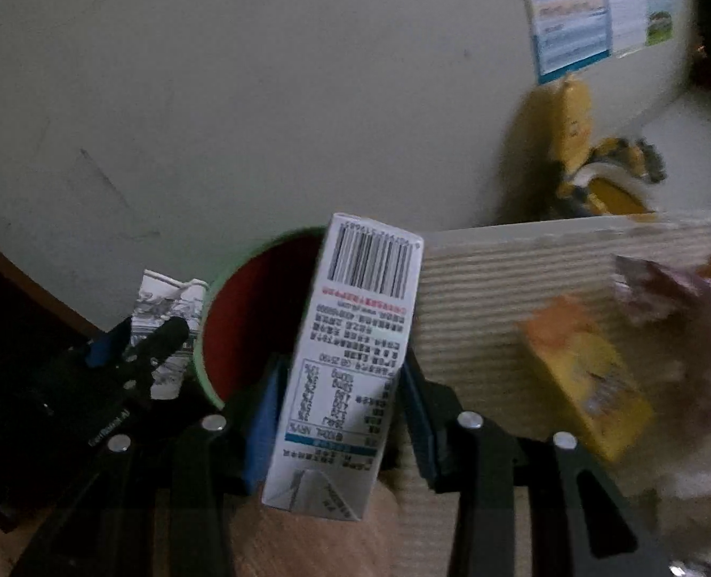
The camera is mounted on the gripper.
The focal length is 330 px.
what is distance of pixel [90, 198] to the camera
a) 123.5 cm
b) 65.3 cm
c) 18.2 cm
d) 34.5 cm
d

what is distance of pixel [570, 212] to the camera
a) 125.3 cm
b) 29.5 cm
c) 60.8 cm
c

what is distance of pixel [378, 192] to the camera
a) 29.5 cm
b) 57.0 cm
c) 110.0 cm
b

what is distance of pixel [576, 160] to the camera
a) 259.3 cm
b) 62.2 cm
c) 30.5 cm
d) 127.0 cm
b

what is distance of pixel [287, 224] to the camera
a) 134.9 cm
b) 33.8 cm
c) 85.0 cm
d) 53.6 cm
d

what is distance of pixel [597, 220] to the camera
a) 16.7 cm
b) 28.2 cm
b

